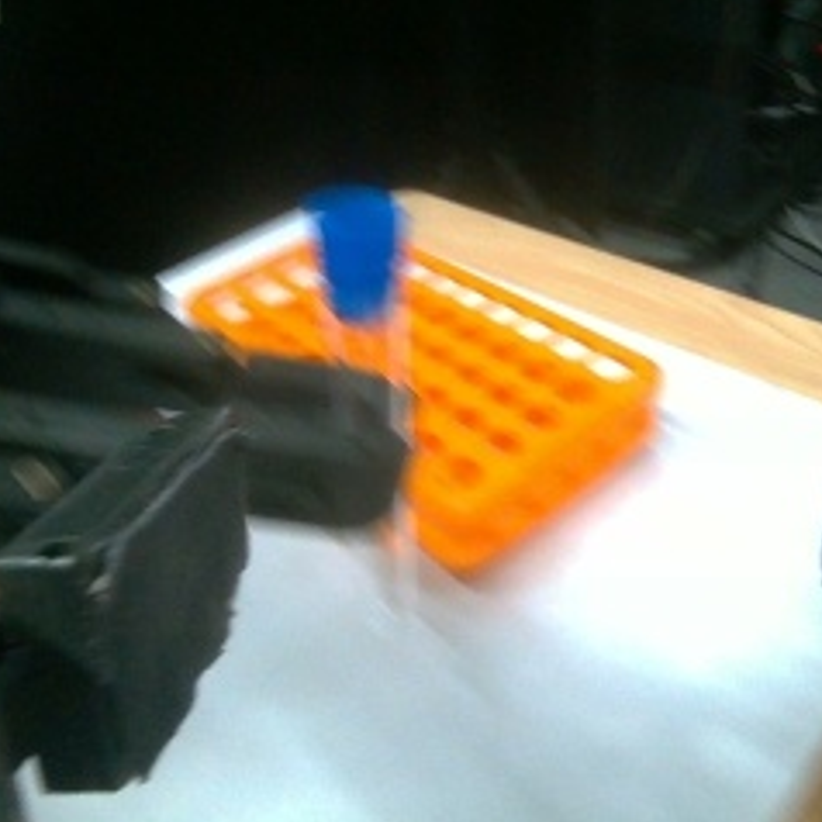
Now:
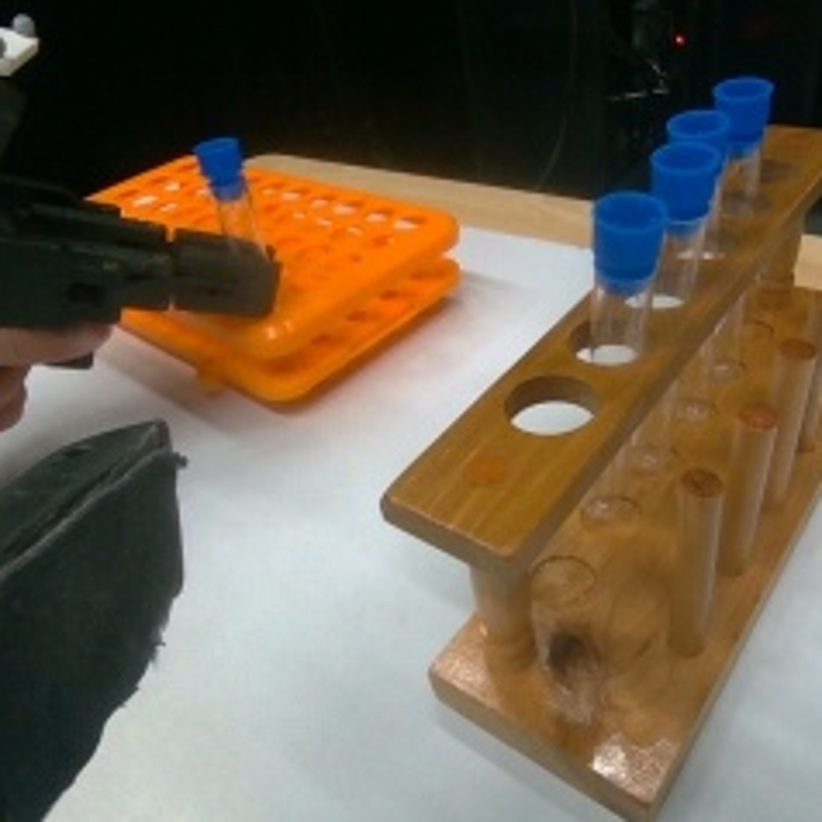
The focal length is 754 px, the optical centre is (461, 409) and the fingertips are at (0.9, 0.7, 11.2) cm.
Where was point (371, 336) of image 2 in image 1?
[559, 498]
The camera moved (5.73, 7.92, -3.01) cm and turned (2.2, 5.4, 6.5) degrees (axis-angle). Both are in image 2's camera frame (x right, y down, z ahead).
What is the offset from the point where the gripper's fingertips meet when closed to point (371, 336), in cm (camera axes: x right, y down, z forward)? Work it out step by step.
Match in image 1: (559, 498)
Lens distortion: small
Without the rotation = (559, 498) rotated by (-2.2, -5.4, -6.5) degrees = (499, 519)
Parallax in y = 519 − 336 = 183 px
Pixels from centre = 519 − 409 = 110 px
Depth = (focal length × move down − pixels from centre × move ahead) ÷ parallax = (754 × 7.92 − 110 × (-3.01)) ÷ 183 = (5971.68 − (-331.1)) ÷ 183 = 6302.78 ÷ 183 = 34.4 cm
Right of the camera = (x − centre x) × depth ÷ focal length = (371 − 461) × 34.4 ÷ 754 = -4.1 cm
Down from the camera = (y − centre y) × depth ÷ focal length = (336 − 409) × 34.4 ÷ 754 = -3.3 cm
Offset = (right, down, depth) − fingertips = (-4.1, -3.3, 34.4) − (0.9, 0.7, 11.2) = (-5.0, -4.0, 23.2) cm
Between the fingers? no
